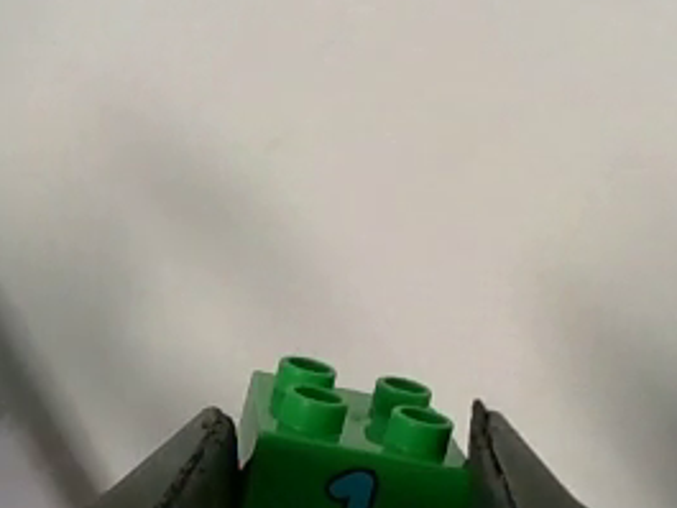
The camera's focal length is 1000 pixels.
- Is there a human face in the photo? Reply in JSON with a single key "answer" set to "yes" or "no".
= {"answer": "no"}
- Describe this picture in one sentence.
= A green toy brick with round studs and a blue number 1 on its side sits between two dark gripper fingers, against a blurry pale background.
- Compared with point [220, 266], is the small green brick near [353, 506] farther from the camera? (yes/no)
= no
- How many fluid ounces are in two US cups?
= 16 fluid ounces
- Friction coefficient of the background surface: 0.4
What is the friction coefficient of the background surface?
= 0.4
